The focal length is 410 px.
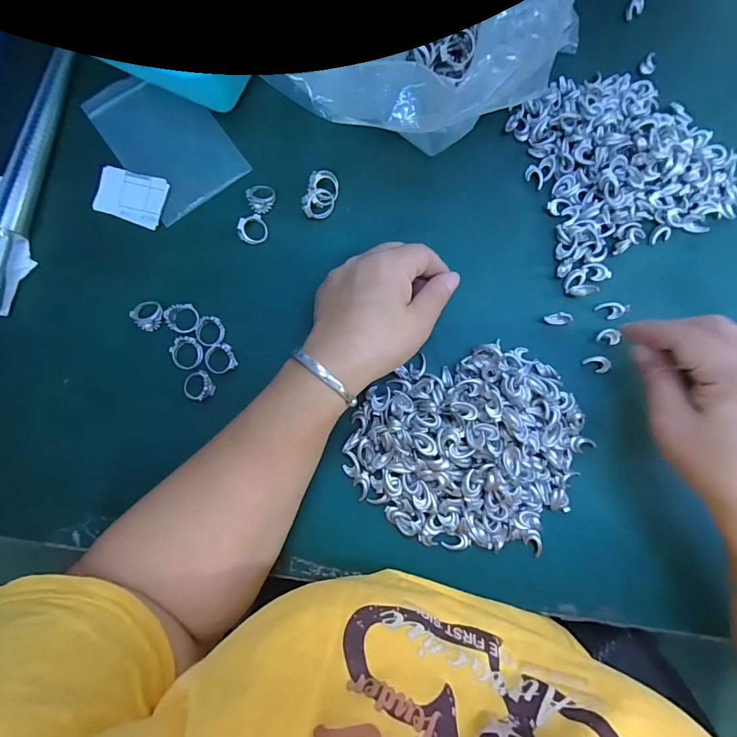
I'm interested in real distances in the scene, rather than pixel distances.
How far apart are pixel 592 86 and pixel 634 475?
300 mm

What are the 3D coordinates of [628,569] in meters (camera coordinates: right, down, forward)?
(0.184, 0.143, 0.289)

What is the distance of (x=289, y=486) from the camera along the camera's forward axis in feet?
0.82

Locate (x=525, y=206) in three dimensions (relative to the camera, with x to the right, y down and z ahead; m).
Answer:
(0.123, -0.127, 0.320)

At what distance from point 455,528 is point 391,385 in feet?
0.35

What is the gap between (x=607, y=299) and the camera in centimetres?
30.6

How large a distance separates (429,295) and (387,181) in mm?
118

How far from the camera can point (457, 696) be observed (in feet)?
0.56

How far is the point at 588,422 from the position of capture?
0.30 metres

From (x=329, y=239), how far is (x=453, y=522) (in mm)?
228

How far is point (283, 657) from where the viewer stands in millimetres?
156

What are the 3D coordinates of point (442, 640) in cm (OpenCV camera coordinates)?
(3.5, 12.9, 19.3)

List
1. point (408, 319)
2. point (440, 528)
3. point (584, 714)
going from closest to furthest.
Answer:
point (584, 714) → point (408, 319) → point (440, 528)

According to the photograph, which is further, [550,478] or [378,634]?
[550,478]

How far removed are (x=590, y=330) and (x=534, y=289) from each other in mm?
51

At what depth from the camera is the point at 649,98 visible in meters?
0.32

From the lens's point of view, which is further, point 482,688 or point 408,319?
point 408,319

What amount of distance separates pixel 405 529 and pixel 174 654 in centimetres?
15.0

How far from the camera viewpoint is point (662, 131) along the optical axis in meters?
0.30

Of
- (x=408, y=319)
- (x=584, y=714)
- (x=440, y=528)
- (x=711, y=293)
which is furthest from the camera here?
(x=711, y=293)

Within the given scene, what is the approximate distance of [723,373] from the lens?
218 millimetres

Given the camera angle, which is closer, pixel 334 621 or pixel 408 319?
pixel 334 621

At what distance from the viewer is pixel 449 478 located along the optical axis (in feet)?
0.90
